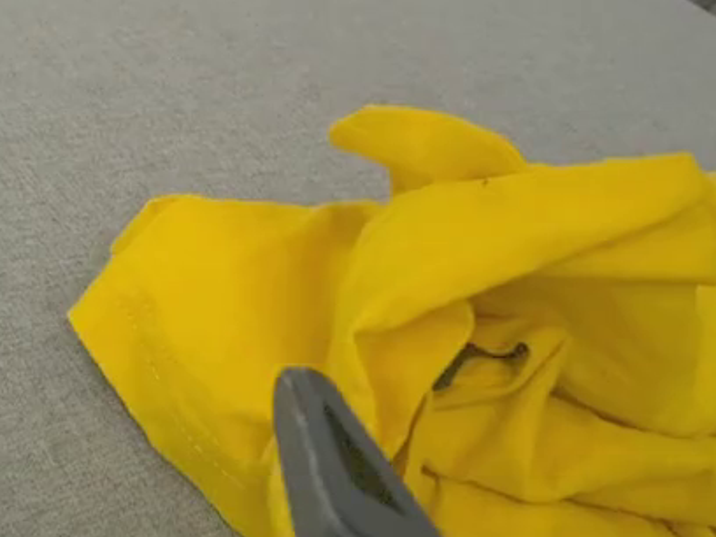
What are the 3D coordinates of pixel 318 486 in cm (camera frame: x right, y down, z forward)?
(-0.4, 2.1, 8.6)

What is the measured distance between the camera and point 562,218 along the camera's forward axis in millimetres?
173

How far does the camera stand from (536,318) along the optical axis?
0.665 ft

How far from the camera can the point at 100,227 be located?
0.246 metres

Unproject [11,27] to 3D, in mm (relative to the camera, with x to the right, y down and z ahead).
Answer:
(-136, -98, 328)

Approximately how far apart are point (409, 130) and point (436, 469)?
75 mm

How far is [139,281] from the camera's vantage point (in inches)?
7.98

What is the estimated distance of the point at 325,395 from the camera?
0.100 metres

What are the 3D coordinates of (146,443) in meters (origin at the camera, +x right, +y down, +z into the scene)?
(-0.049, 0.041, 0.200)

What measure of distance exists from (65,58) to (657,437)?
0.764ft

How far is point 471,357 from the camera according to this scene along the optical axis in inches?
7.95

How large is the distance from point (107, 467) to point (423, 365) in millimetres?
75

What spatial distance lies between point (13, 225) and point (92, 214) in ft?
0.081

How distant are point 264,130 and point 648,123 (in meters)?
0.202

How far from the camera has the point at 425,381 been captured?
171 millimetres

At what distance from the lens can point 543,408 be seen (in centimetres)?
21.2

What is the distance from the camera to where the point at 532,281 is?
197 mm
